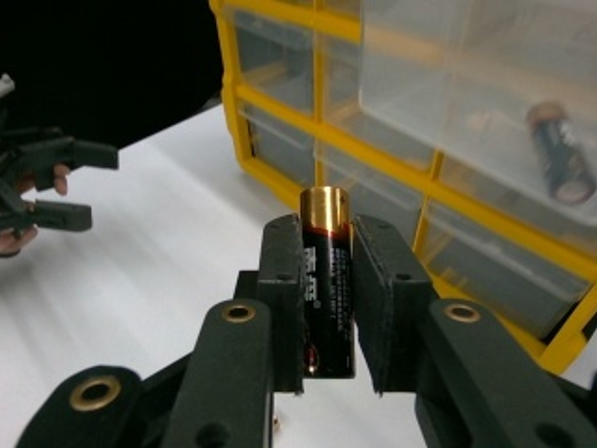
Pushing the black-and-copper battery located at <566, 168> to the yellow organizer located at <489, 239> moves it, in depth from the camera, farther
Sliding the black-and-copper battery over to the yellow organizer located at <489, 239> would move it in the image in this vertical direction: down.
